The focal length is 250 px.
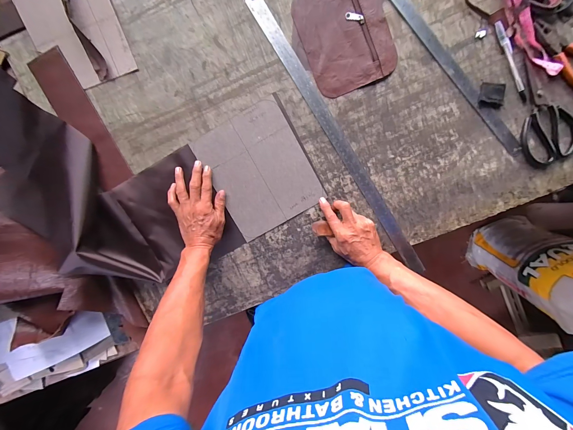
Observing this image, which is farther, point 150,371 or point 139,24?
point 139,24

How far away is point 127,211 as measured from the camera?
0.51 meters

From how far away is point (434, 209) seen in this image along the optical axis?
1.684 ft

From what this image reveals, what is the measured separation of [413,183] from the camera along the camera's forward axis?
50.6 cm

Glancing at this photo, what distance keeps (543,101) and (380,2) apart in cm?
36.5

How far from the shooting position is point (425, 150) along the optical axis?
497mm

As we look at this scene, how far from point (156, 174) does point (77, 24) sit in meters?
0.30

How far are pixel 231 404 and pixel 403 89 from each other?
1.836 feet

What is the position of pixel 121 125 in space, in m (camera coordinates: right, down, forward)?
(-0.326, -0.177, 0.493)

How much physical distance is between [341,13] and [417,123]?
0.817ft

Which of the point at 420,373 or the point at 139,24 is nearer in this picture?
the point at 420,373

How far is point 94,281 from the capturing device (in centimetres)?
55.1

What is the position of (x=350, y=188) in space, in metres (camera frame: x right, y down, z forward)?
(0.130, -0.053, 0.508)

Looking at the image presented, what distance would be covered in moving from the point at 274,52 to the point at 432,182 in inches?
15.77

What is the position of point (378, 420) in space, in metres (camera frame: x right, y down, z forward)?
(0.069, 0.154, 0.187)

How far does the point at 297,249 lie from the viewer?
1.723 ft

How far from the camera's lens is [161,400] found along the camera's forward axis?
0.877ft

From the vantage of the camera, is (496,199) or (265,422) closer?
(265,422)

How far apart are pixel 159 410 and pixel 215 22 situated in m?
0.60

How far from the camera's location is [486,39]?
471 millimetres

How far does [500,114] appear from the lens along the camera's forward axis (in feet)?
1.61

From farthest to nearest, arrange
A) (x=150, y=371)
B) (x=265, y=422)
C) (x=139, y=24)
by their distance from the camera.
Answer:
1. (x=139, y=24)
2. (x=150, y=371)
3. (x=265, y=422)

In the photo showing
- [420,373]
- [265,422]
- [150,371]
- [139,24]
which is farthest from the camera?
[139,24]
